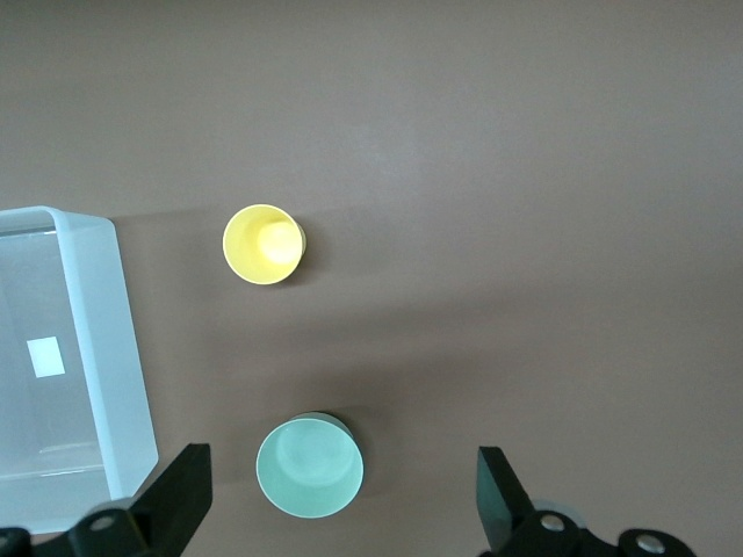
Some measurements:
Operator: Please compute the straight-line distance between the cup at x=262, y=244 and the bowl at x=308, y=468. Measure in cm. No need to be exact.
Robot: 28 cm
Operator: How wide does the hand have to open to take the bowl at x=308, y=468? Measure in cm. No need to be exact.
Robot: 12 cm
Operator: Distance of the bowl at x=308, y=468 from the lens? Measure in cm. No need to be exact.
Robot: 55 cm
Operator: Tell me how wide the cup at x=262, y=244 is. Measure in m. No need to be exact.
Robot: 0.09 m
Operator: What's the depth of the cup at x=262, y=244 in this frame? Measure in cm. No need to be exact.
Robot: 51 cm
